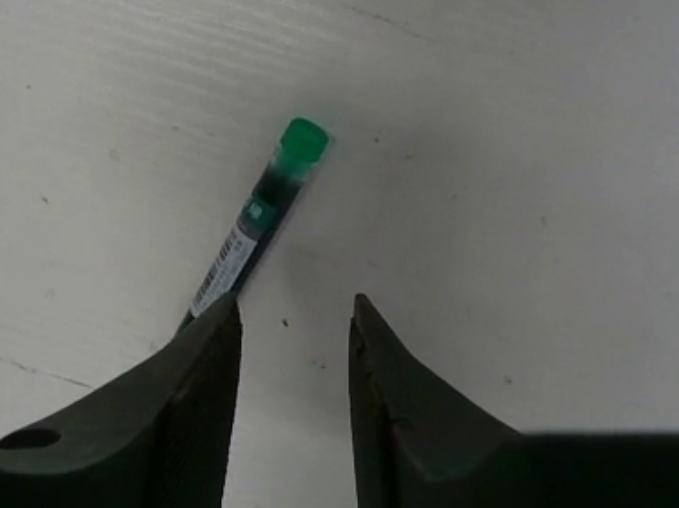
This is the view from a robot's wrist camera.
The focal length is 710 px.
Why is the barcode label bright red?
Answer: It isn't red; the barcode label is whitish.
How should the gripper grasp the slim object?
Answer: Across its narrow width, near the middle
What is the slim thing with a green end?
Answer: A pen
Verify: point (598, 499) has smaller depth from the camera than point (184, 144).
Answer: yes
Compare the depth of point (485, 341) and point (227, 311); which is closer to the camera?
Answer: point (227, 311)
